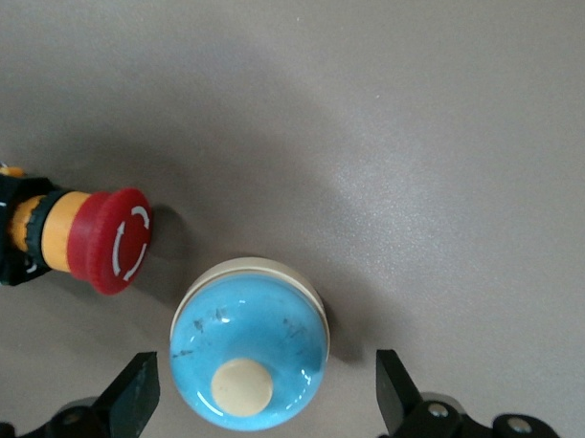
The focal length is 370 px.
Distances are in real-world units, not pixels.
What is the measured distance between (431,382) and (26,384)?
179 mm

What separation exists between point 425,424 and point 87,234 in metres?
0.116

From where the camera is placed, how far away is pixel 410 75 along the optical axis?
14.7 cm

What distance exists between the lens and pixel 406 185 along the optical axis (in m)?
0.153

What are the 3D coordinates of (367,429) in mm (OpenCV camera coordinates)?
(34, 97, 168)

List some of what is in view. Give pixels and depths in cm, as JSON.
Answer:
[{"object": "red mushroom-head push button", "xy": [112, 240], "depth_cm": 12.2}]

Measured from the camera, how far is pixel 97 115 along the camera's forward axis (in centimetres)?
14.4

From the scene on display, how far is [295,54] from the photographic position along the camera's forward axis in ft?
0.471

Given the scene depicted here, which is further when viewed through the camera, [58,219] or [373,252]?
[373,252]

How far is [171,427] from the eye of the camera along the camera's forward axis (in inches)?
6.46

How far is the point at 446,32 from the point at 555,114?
0.186 feet

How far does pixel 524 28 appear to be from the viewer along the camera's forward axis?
0.478 feet

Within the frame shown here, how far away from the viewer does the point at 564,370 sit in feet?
0.550

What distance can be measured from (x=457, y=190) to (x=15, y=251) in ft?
0.551

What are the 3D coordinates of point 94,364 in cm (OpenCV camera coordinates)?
(-8.6, 6.3, 15.9)

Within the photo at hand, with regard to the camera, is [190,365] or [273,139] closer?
[190,365]

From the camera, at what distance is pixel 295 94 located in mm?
146
